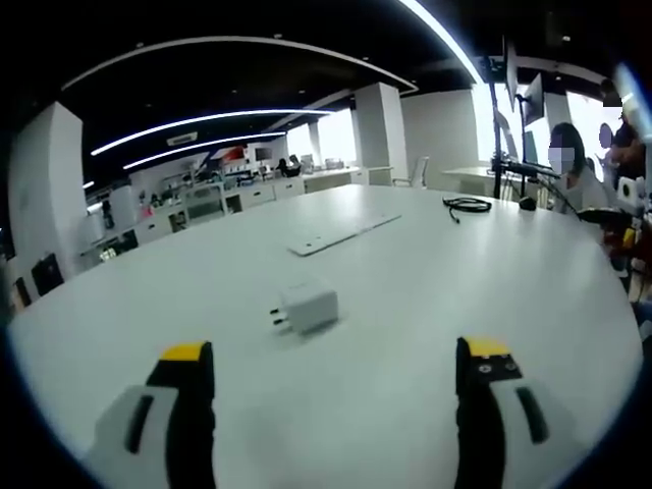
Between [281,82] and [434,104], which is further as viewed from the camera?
[434,104]

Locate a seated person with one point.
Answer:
(576,172)

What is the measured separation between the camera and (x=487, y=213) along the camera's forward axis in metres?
0.474

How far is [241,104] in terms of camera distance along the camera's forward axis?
12.542 feet

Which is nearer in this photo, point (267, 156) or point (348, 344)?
point (348, 344)

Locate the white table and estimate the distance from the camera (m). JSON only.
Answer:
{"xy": [429, 335], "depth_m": 0.167}

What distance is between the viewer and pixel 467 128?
359.9cm

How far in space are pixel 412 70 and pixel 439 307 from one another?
15.727ft

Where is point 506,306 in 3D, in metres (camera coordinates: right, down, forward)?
(0.193, 0.068, 0.170)

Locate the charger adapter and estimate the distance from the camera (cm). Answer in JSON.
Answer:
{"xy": [309, 306], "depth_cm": 18.6}

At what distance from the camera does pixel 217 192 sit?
5.947ft

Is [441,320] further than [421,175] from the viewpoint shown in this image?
No

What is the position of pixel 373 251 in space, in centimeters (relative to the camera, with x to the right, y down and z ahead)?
(7.0, 1.1, 35.0)

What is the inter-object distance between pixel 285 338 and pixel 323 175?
2.969 m

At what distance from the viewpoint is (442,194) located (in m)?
0.757

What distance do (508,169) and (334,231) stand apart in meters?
0.808

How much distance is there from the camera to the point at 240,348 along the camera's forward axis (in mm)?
177

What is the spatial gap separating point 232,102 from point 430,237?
4952 mm

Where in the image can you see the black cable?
(467, 205)

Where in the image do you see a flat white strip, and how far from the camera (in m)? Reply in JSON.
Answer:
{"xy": [341, 234], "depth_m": 0.435}

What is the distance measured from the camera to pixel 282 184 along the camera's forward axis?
237.4 cm

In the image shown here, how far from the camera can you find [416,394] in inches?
4.56
